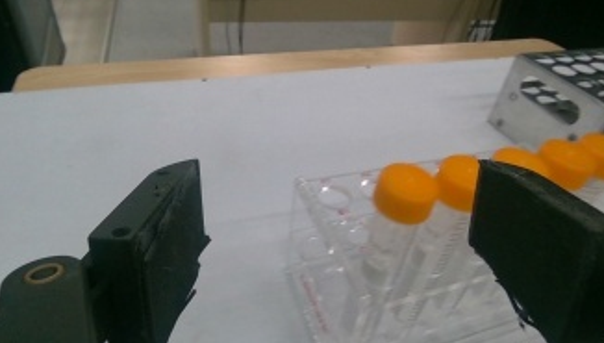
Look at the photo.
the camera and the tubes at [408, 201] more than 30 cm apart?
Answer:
No
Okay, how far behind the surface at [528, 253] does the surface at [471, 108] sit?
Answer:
35.8 cm
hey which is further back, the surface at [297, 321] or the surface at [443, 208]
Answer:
The surface at [297, 321]
